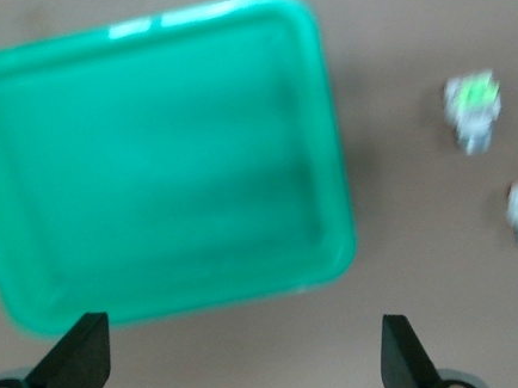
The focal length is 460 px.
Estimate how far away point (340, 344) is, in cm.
49.5
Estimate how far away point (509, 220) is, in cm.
46.2
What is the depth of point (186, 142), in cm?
42.6
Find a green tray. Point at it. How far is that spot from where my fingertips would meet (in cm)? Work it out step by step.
Where the fingertips would meet: at (246, 324), depth ≈ 16.4 cm
Green tray: at (143, 167), depth ≈ 43.2 cm
Forward = object depth − fingertip depth = 43.2 − 16.4 = 26.8 cm
Right of the fingertips ≈ -11.3 cm
Down from the fingertips ≈ -4.5 cm
Total distance = √(forward² + right² + down²) = √(26.8² + (-11.3)² + (-4.5)²) = 29.4 cm
